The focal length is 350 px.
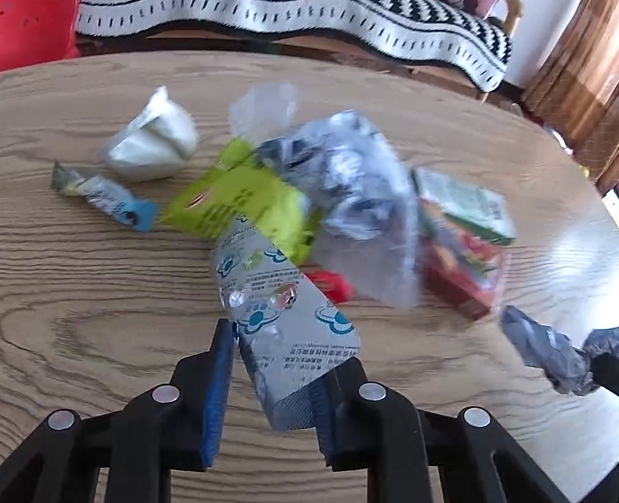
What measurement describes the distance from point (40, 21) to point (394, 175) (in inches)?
39.97

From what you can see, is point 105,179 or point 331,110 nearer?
point 105,179

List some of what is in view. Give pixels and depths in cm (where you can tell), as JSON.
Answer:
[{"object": "red scrap", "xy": [331, 286]}, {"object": "lime-green packet", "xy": [241, 204], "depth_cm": 18.3}, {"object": "small snack wrapper", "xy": [106, 198], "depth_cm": 19.9}, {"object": "clear plastic bag", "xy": [354, 181]}, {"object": "silver pill blister pack", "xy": [275, 311], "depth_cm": 11.4}, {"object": "white crumpled tissue", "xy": [157, 142], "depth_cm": 19.8}]

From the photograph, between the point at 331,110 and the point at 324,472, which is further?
the point at 331,110

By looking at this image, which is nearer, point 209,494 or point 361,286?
point 209,494

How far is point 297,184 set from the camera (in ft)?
0.649

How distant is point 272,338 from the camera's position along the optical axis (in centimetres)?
10.6

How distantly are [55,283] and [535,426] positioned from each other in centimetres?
34.4

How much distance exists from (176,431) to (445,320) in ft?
0.665

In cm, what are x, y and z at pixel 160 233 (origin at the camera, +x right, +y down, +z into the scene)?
(-9.8, -1.2, 21.4)

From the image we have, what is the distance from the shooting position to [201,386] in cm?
7.8

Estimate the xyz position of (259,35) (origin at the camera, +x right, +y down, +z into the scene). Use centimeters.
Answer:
(-12.0, -59.0, 81.0)

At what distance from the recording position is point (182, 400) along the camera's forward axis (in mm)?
72

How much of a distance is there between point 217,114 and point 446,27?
934mm

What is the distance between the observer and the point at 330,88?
1.239 ft

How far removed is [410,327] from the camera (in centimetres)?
21.7

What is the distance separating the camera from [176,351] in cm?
17.4

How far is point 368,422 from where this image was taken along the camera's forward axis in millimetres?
72
